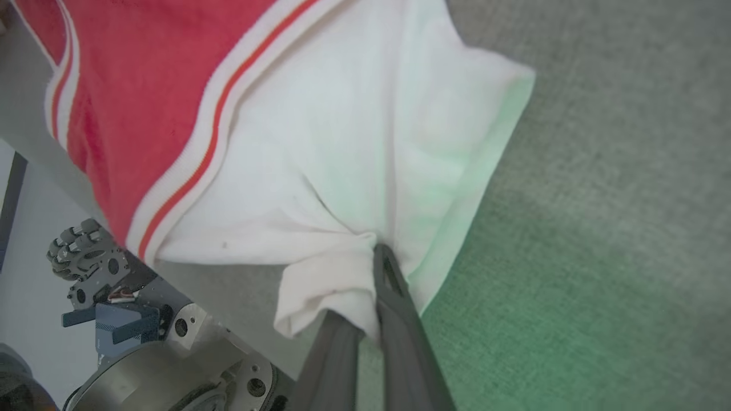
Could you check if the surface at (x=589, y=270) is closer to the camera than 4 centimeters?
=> No.
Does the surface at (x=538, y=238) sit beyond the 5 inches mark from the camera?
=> No.
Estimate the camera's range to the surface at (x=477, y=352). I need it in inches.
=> 3.6 inches.
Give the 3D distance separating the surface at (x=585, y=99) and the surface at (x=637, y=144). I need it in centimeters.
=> That's roughly 1.7 centimeters.
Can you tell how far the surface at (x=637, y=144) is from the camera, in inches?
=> Somewhere near 2.7 inches.
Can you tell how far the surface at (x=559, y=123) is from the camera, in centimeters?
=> Approximately 7.4 centimeters.
